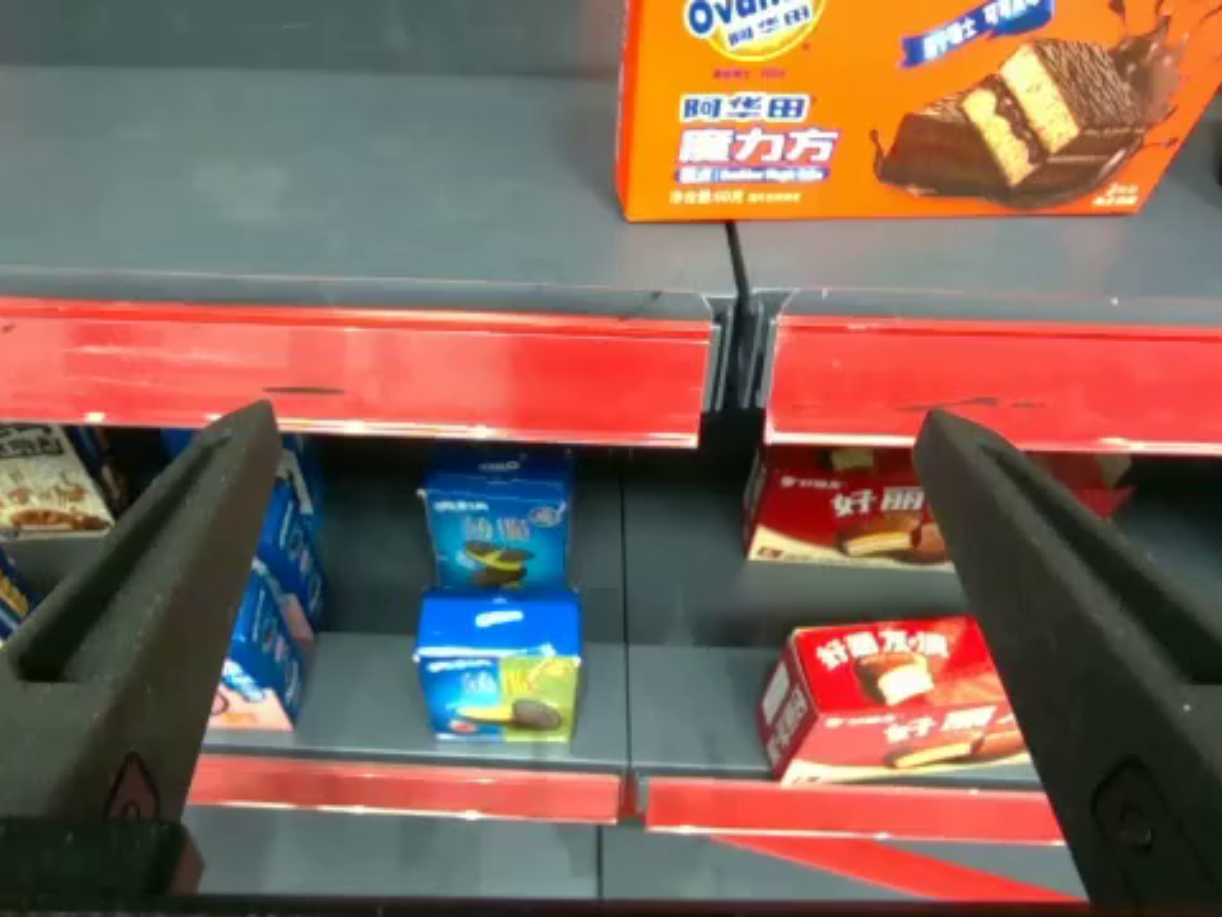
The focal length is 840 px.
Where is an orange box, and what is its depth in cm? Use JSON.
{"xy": [910, 108], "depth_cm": 25.7}
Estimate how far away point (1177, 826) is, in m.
0.072
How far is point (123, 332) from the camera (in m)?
0.266
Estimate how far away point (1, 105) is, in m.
0.335
